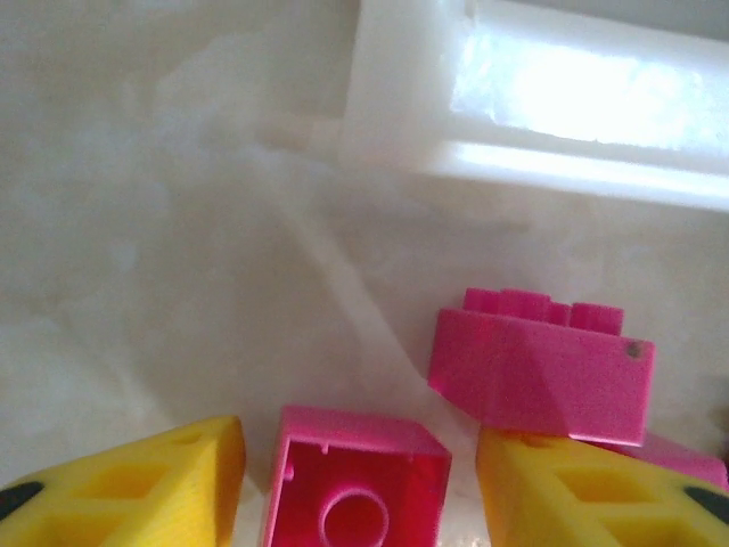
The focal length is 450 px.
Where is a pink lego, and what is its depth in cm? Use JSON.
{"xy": [355, 489], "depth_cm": 8.1}
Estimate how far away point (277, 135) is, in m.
0.101
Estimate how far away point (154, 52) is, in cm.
9.7
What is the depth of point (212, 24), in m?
0.099
